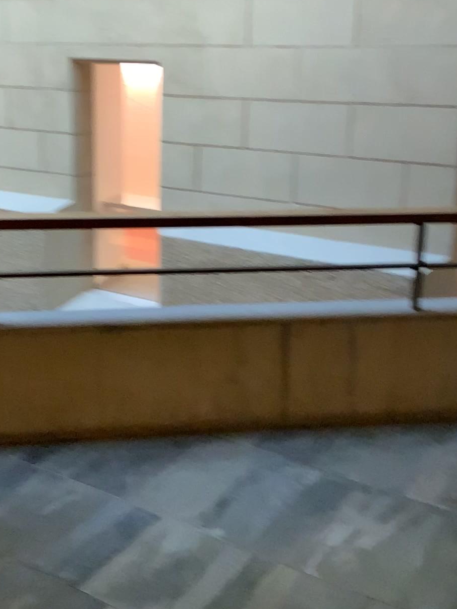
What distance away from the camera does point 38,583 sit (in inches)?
97.5

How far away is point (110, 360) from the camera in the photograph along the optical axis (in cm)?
333

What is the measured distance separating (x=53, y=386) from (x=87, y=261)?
1.74 feet

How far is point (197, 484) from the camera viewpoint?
3.03 metres

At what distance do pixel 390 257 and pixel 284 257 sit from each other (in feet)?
1.61

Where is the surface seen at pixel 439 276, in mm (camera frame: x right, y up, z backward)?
(965, 129, -3726)

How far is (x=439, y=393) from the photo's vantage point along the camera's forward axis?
145 inches

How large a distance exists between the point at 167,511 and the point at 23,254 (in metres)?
1.15

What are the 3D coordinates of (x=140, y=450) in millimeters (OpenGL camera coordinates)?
(-353, -583, -3286)

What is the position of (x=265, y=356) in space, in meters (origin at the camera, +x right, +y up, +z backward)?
(0.16, -0.22, -3.47)

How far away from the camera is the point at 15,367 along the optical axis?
128 inches

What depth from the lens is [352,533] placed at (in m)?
2.79

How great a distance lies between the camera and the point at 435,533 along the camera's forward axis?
2.82 metres

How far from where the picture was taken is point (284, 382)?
352cm

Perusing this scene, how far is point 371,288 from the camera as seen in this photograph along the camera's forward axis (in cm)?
363
